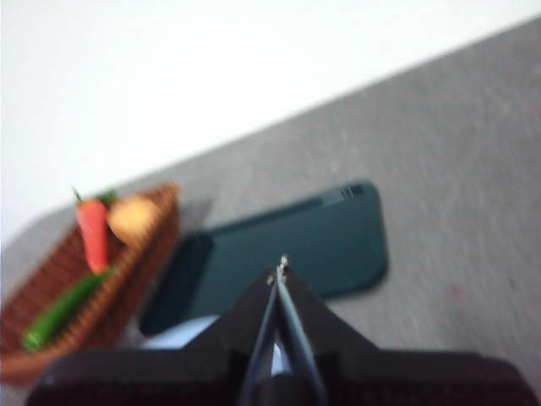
If the wicker basket seen at (100, 321) were nudged away from the picture's centre line, which way would it travel, right or left?
=> left
Which way should I slide the crop box to centre the wicker basket seen at (100, 321), right or left?
=> left
